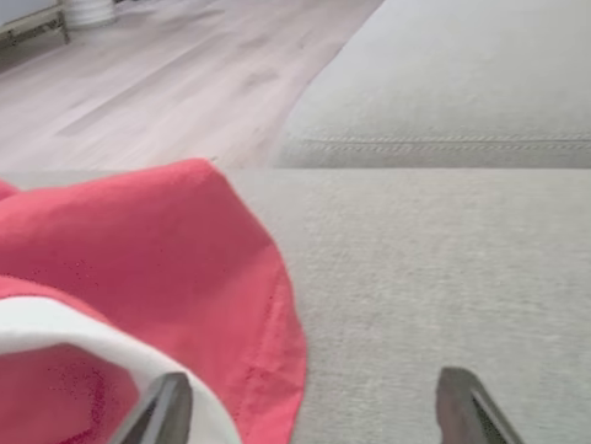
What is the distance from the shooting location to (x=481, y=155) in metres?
0.52

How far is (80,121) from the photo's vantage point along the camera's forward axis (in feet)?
6.34

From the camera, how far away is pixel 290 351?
0.20 meters

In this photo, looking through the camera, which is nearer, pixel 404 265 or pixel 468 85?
pixel 404 265

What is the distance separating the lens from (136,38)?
296.2 cm

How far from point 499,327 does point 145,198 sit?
12.8 cm

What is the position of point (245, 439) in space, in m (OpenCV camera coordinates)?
(-0.015, 0.065, 0.173)

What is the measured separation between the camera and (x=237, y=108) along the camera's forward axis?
1.82m

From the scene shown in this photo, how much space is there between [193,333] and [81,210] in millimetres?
50

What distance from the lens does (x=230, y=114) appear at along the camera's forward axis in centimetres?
178.7

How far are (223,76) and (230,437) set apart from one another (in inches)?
83.28

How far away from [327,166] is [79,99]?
1.78m

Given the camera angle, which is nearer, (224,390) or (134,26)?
(224,390)

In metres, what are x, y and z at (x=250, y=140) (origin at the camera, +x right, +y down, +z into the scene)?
(-0.114, -0.196, 1.581)

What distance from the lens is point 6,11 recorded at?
2.68 meters

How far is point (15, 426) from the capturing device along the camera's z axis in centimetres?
12.8

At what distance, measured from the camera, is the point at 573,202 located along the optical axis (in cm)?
30.3

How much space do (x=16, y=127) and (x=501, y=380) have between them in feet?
6.61

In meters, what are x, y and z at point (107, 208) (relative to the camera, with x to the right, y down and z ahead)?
(-0.055, -0.004, 0.182)

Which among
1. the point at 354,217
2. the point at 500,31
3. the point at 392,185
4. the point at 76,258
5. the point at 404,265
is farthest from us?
the point at 500,31

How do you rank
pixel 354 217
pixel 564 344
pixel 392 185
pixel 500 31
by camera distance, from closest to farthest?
1. pixel 564 344
2. pixel 354 217
3. pixel 392 185
4. pixel 500 31

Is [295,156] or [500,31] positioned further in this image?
[500,31]
